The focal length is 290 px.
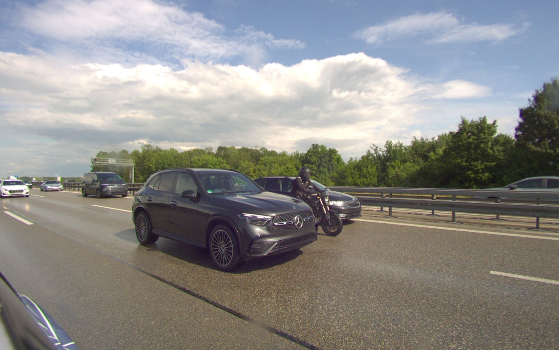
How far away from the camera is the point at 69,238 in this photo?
23.8ft

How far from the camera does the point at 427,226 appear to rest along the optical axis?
329 inches

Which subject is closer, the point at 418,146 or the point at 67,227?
the point at 67,227

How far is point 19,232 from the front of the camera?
26.8ft

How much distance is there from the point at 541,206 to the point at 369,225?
14.3 feet

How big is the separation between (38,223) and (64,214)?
282 centimetres

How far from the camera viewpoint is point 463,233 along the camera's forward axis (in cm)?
740

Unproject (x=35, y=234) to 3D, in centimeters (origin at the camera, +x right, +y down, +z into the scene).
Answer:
(-647, 159, 784)

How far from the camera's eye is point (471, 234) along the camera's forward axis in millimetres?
7203

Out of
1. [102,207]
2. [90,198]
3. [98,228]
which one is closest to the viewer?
[98,228]

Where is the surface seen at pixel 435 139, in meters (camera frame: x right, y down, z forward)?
(35.22, -7.34, 63.87)

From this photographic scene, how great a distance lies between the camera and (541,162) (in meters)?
25.6

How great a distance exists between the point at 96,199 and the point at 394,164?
46.5 m

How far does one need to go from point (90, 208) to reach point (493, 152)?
3364 cm

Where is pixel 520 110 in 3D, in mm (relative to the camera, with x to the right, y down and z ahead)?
(26852, -6767, 31774)

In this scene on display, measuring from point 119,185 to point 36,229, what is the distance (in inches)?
578

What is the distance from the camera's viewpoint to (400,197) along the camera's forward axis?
40.5 feet

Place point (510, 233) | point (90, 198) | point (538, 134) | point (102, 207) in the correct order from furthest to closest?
point (538, 134) → point (90, 198) → point (102, 207) → point (510, 233)

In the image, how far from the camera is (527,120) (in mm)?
31135

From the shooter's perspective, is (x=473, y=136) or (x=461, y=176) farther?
(x=461, y=176)

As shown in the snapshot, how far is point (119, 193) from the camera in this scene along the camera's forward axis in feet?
72.8

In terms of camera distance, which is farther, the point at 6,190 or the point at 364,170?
the point at 364,170

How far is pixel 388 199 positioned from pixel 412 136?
6800 cm
